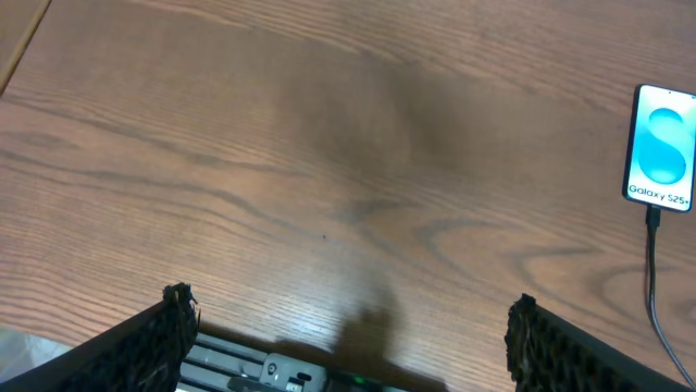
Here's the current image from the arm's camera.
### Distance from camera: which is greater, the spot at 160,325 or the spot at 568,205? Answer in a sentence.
Of the spot at 160,325 and the spot at 568,205, the one farther from the camera is the spot at 568,205.

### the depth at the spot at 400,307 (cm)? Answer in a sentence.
The spot at 400,307 has a depth from the camera of 40.5 centimeters.

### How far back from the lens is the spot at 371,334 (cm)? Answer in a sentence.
The depth at the spot at 371,334 is 40.0 centimeters.

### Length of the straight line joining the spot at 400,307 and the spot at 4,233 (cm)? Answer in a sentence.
The spot at 400,307 and the spot at 4,233 sit about 49.4 centimeters from each other.

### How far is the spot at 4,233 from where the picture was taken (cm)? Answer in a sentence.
The depth of the spot at 4,233 is 43.4 centimeters.

